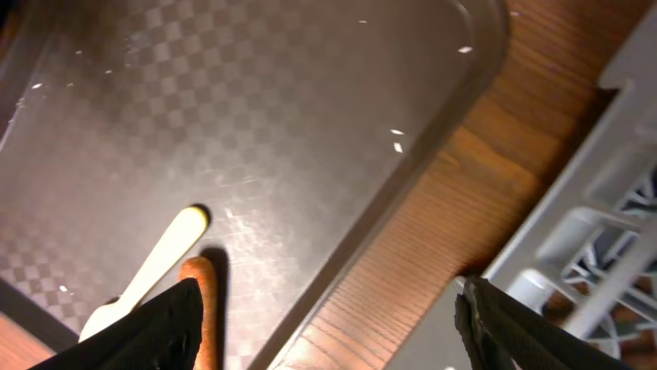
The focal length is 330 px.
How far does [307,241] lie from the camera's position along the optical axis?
0.249 metres

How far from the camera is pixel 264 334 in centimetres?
26.3

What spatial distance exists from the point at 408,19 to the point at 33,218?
0.336 m

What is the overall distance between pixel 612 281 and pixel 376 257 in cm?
13.9

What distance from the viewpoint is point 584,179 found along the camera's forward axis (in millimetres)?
174

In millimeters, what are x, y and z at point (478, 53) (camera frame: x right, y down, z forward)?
(101, -85, 218)

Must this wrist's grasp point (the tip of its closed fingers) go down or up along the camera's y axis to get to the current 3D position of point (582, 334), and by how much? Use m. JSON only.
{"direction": "down", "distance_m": 0.027}

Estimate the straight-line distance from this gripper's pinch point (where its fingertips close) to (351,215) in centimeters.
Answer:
15.0

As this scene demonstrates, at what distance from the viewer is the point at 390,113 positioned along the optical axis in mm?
231

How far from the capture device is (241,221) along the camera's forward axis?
0.254 metres

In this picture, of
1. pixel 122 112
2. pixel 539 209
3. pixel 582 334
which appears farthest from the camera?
pixel 122 112

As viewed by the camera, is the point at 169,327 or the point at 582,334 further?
the point at 582,334

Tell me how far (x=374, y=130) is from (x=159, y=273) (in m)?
0.196

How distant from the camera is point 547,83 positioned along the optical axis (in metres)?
0.218

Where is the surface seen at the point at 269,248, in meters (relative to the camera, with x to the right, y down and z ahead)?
(-0.043, 0.049, 0.254)

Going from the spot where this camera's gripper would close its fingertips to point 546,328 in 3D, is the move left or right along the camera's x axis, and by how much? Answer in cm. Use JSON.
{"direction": "right", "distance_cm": 4.3}

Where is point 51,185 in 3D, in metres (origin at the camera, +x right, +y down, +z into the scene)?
(-0.225, 0.002, 0.271)

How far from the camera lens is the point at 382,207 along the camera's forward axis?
0.781 feet

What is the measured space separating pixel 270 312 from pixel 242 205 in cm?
8.7

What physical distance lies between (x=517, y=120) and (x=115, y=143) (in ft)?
0.973

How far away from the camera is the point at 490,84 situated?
222mm

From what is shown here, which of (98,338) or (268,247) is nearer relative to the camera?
(98,338)

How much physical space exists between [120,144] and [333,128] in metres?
0.167

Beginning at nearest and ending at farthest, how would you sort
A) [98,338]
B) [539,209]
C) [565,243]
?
[98,338]
[565,243]
[539,209]

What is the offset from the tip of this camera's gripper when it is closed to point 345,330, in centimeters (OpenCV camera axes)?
(1.6, 7.9, 16.2)

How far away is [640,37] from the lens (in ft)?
0.652

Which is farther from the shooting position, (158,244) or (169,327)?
(158,244)
